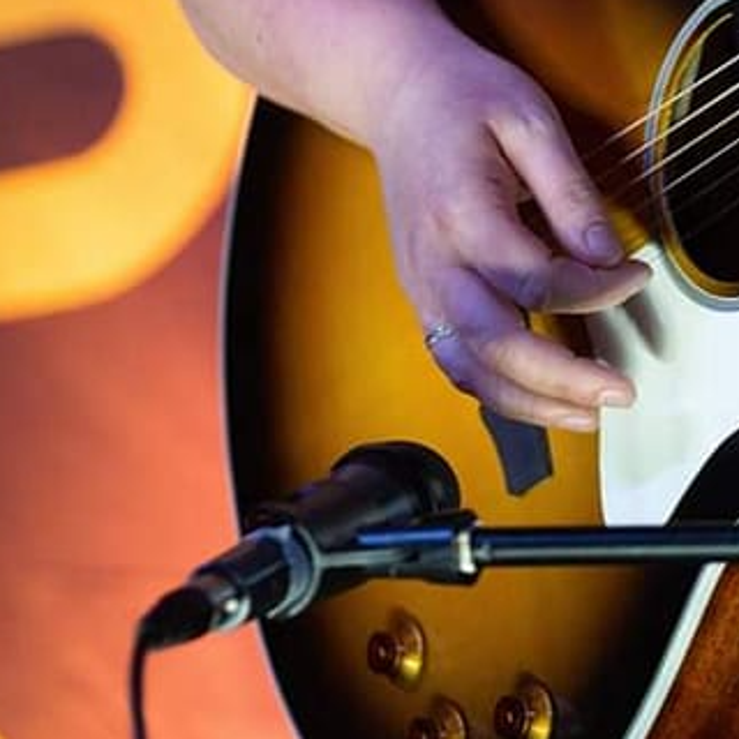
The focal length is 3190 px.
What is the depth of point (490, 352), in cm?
122.6
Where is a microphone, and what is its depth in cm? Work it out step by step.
Pixel: (303, 541)
Opposite edges: (142, 643), (437, 456)
Apparent size = √((437 - 142)² + (643 - 456)²) = 349 px
Actual size ≈ 11.1 cm
Distance = focal length × actual size / apparent size = 3190 × 11.1 / 349 = 101.5 cm
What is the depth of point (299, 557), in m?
1.010
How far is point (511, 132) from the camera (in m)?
1.283
